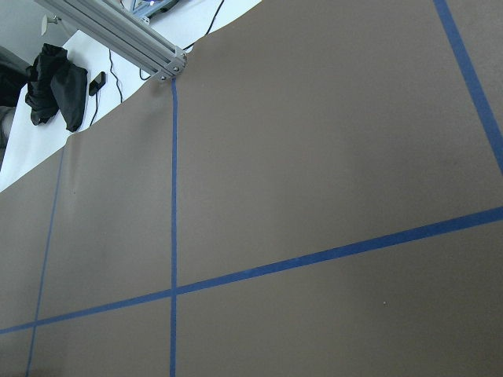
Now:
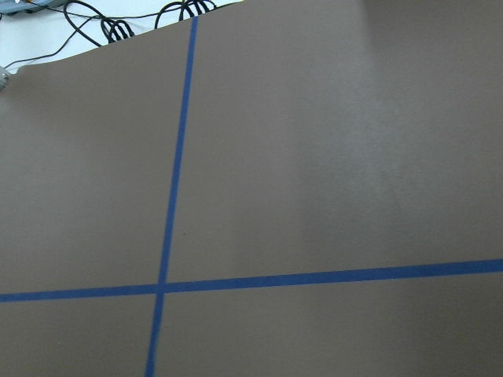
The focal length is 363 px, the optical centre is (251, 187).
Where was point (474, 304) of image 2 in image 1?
out of view
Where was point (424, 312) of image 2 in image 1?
out of view
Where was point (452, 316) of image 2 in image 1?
out of view
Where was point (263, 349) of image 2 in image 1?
out of view
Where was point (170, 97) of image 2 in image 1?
out of view
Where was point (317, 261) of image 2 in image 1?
out of view
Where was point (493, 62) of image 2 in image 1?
out of view
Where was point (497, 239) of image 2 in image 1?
out of view
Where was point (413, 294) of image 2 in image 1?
out of view
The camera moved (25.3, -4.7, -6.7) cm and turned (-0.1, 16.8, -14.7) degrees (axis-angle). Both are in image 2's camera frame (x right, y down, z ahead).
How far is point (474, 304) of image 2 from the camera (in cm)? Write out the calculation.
In image 1: out of view, so can't triangulate
Estimated depth ~ 28.9 cm
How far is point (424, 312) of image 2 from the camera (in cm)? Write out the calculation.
In image 1: out of view, so can't triangulate
Estimated depth ~ 29.6 cm
